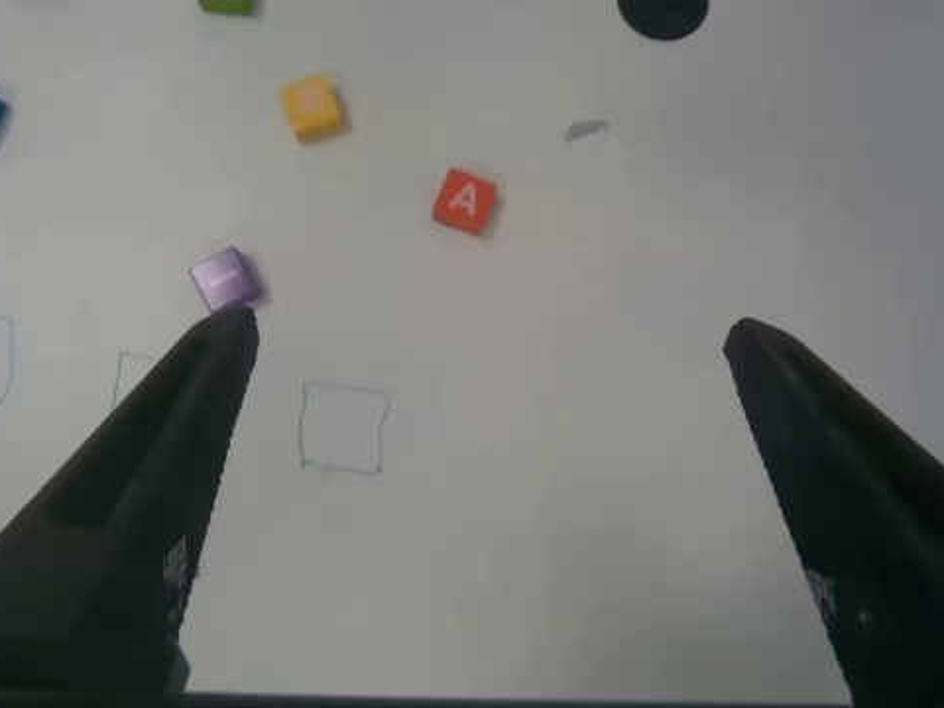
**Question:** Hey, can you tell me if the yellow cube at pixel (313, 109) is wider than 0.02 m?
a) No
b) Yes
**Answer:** b) Yes

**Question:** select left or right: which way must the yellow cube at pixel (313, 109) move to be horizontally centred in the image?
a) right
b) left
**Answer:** a) right

